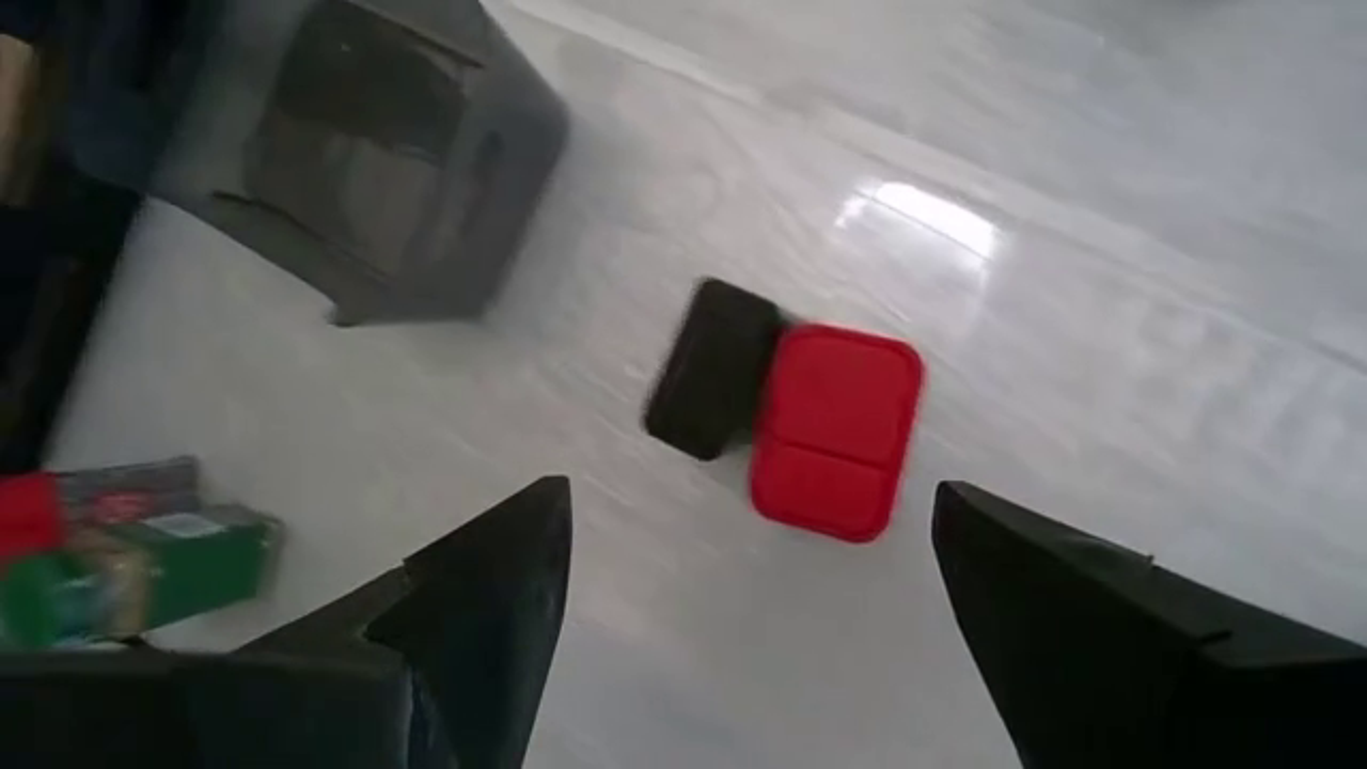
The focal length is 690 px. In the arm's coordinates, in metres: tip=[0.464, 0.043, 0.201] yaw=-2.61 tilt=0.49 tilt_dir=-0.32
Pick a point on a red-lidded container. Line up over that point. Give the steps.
Red-lidded container: at (840, 430)
Where the gripper would land: (852, 448)
Error right in the image ~ -0.004 m
Error up in the image ~ 0.006 m
Image right, in the arm's axes = (cos(yaw), sin(yaw)) = (cos(-2.61), sin(-2.61)) = (-0.862, -0.507)
Image up, in the arm's axes = (-sin(yaw), cos(yaw)) = (0.507, -0.862)
Move = error right * image right + error up * image up = -0.004 * (-0.862, -0.507) + 0.006 * (0.507, -0.862) = (0.006, -0.003) m
Goal = tip + move = (0.464, 0.043) + (0.006, -0.003) = (0.470, 0.040) m
Length of the move = sqrt(0.006**2 + (-0.003)**2) = 0.007 m
Already lined up (within 0.02 m)? 0.007 < 0.02, so yes
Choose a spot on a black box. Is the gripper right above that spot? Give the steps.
Black box: at (712, 368)
Where the gripper would land: (852, 448)
Error right in the image ~ -0.045 m
Error up in the image ~ 0.025 m
Image right, in the arm's axes = (cos(yaw), sin(yaw)) = (cos(-2.61), sin(-2.61)) = (-0.862, -0.507)
Image up, in the arm's axes = (-sin(yaw), cos(yaw)) = (0.507, -0.862)
Move = error right * image right + error up * image up = -0.045 * (-0.862, -0.507) + 0.025 * (0.507, -0.862) = (0.051, 0.001) m
Goal = tip + move = (0.464, 0.043) + (0.051, 0.001) = (0.515, 0.044) m
Length of the move = sqrt(0.051**2 + 0.001**2) = 0.051 m
Lined up (within 0.02 m)? 0.051 >= 0.02, so no
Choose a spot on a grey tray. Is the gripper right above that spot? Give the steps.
Grey tray: at (366, 148)
Where the gripper would land: (852, 448)
Error right in the image ~ -0.259 m
Error up in the image ~ 0.146 m
Image right, in the arm's axes = (cos(yaw), sin(yaw)) = (cos(-2.61), sin(-2.61)) = (-0.862, -0.507)
Image up, in the arm's axes = (-sin(yaw), cos(yaw)) = (0.507, -0.862)
Move = error right * image right + error up * image up = -0.259 * (-0.862, -0.507) + 0.146 * (0.507, -0.862) = (0.297, 0.005) m
Goal = tip + move = (0.464, 0.043) + (0.297, 0.005) = (0.761, 0.048) m
Length of the move = sqrt(0.297**2 + 0.005**2) = 0.297 m
Lined up (within 0.02 m)? 0.297 >= 0.02, so no
